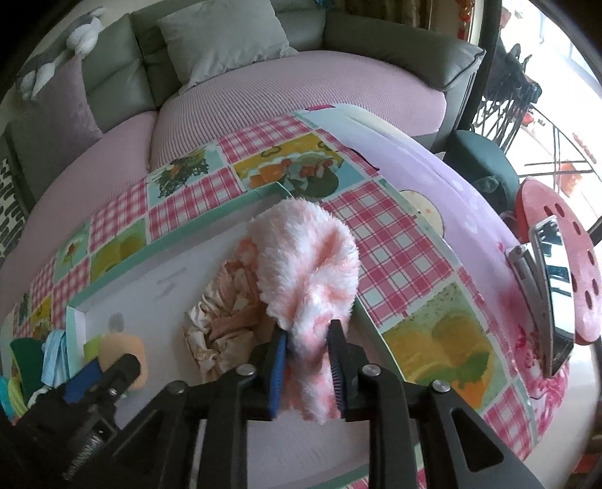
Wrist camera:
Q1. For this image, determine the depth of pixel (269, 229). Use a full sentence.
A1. Relative to the camera, pixel (269, 229) sits at a depth of 6.0 inches.

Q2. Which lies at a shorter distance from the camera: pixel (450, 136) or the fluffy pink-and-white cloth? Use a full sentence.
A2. Checking pixel (450, 136) against the fluffy pink-and-white cloth, the one with less depth is the fluffy pink-and-white cloth.

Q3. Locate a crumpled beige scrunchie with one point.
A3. (222, 312)

